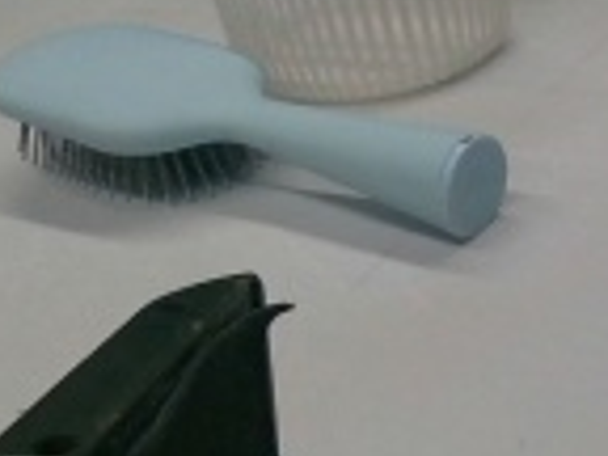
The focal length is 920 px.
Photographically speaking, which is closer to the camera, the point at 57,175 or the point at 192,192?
the point at 192,192

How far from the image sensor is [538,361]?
0.22 metres

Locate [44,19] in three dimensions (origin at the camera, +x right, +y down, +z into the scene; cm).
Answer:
(-15.2, -12.6, 62.9)

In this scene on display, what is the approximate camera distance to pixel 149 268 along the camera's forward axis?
31.0cm

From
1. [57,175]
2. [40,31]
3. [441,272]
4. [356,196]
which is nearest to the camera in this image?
[441,272]

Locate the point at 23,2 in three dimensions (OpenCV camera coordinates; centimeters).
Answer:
(-17.6, -14.6, 67.8)

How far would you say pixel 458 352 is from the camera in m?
0.23

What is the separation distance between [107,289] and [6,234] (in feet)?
0.24

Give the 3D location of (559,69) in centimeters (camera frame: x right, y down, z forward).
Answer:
(10.2, -6.4, 36.1)

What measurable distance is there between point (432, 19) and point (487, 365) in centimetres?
18.3

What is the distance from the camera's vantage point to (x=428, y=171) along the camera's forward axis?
0.26 meters

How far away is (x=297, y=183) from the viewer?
336 mm

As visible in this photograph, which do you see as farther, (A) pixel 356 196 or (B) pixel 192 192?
(B) pixel 192 192

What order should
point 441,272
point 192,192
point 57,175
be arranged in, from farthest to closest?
point 57,175 > point 192,192 > point 441,272

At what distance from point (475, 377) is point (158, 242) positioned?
0.461 feet

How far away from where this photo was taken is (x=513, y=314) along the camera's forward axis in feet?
0.77

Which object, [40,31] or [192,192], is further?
[40,31]

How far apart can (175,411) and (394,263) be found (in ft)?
0.64

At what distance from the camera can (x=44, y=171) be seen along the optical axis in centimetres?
40.7

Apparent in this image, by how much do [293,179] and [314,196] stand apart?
1.8cm

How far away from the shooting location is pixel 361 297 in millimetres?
262

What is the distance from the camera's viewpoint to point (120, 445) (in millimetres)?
74
